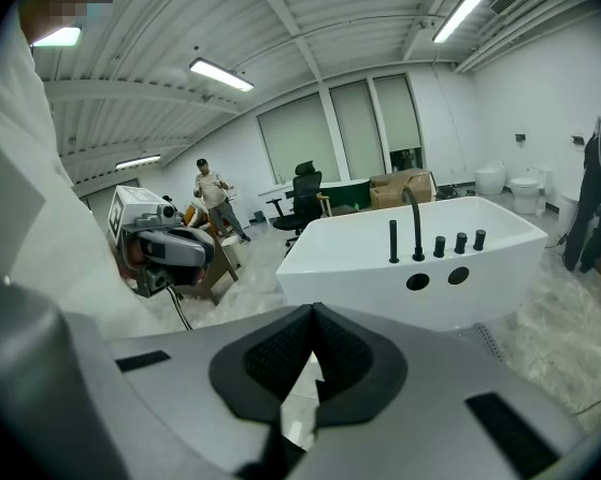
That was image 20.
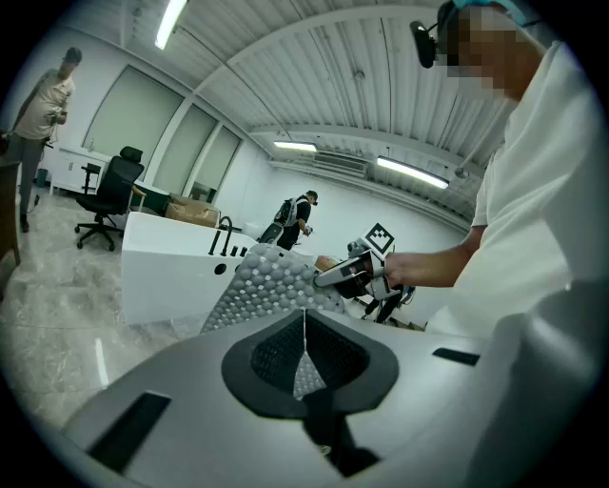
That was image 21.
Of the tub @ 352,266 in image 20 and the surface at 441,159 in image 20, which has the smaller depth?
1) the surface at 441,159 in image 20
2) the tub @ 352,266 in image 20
2)
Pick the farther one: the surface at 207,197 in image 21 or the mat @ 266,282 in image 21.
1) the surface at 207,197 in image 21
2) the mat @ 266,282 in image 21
1)
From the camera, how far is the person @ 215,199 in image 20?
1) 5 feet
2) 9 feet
2)
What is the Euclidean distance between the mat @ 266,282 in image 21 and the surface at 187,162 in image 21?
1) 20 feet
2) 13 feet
2)
